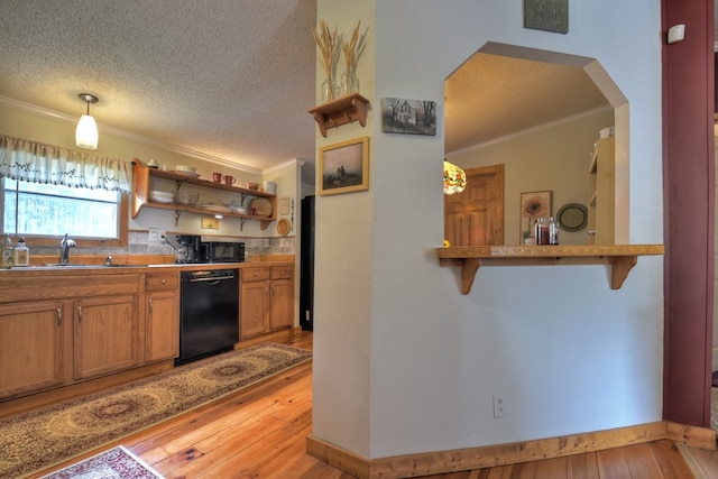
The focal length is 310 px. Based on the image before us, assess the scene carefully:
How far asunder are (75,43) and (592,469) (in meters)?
3.53

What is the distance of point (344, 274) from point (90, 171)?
280cm

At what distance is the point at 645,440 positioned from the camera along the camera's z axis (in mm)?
1630

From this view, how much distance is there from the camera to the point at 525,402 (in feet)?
4.97

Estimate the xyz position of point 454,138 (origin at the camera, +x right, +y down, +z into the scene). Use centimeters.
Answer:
(107, -113, 346)

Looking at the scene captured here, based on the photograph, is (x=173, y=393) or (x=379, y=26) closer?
(x=379, y=26)

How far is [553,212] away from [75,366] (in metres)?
4.22

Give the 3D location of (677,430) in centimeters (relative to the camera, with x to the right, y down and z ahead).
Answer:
(169, 101, 164)

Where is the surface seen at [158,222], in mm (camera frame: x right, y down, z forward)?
(-2137, -180, 3299)

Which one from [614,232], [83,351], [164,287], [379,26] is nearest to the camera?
[379,26]

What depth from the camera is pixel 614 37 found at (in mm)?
1630

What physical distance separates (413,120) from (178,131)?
8.72 feet

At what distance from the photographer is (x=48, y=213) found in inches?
103

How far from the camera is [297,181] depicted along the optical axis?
4113 millimetres

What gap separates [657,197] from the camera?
1683 mm

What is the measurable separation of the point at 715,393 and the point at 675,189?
1.60 m

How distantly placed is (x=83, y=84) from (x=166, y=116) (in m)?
0.57

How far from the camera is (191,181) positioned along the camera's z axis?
344cm

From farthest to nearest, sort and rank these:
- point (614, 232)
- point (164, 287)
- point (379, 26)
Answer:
1. point (164, 287)
2. point (614, 232)
3. point (379, 26)

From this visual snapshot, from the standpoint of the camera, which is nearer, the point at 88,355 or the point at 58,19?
the point at 58,19

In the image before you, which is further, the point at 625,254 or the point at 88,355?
the point at 88,355

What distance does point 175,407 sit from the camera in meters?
2.02

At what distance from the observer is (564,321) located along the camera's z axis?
1.56m
